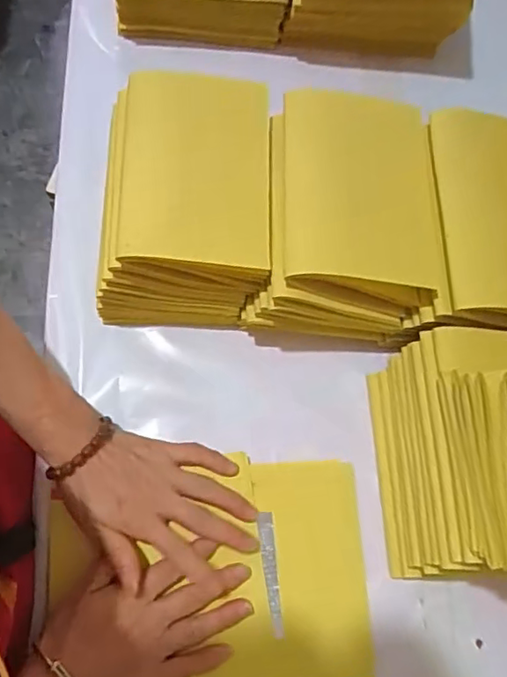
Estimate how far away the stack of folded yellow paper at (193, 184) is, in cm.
46.3
